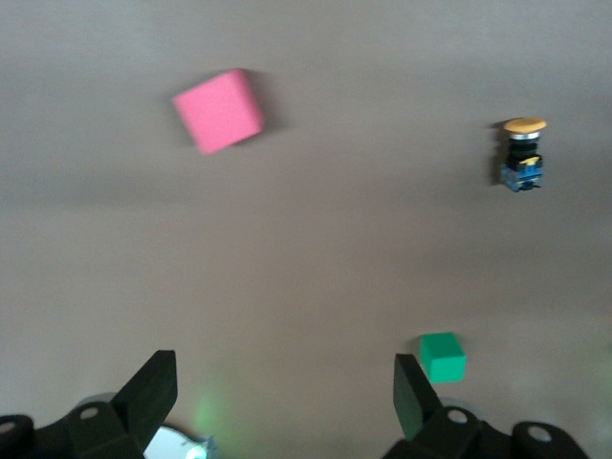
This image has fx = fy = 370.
how far do the fingers have to go forward to get to the green cube
I need it in m.

For the fingertips to be even with the green cube, the arm must advance 0.349 m.

To get my fingers lined up with the green cube, which way and how far do I move sideways? I need it in m.

The horizontal offset in the image from the tool tip to the green cube is 0.200 m right.

